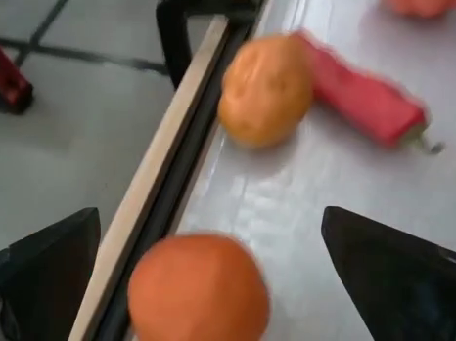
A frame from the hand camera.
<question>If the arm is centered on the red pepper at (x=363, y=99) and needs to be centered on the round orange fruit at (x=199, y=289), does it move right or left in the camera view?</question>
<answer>Left.</answer>
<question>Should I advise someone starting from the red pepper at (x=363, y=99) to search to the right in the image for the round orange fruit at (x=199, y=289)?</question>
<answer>No.</answer>
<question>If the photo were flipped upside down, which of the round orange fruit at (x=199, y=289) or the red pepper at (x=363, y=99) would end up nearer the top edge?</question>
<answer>The round orange fruit.</answer>
